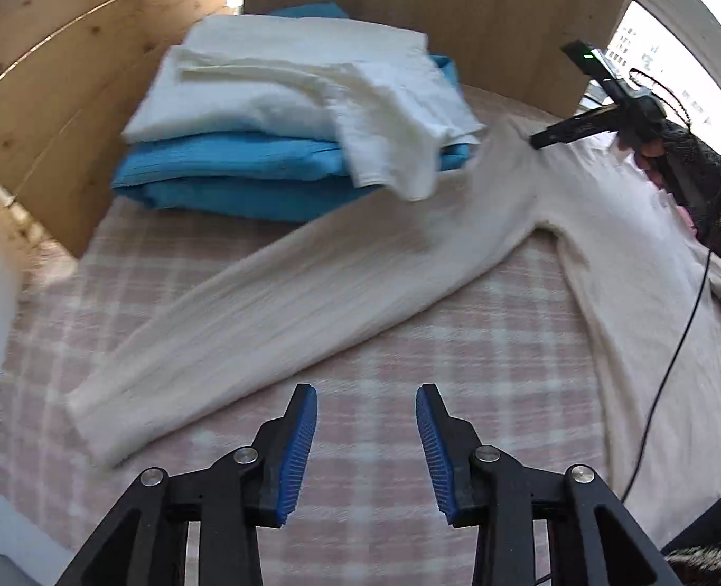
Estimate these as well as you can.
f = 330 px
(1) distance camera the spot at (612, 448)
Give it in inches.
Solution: 6.9 inches.
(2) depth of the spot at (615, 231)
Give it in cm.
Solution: 28.9 centimeters.
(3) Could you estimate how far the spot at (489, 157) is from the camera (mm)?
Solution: 304 millimeters.
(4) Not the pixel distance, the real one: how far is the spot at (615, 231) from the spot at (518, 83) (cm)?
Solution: 26.6 centimeters.
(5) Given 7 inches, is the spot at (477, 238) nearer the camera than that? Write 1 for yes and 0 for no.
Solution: 0
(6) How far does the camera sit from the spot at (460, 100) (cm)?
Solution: 22.6 centimeters.
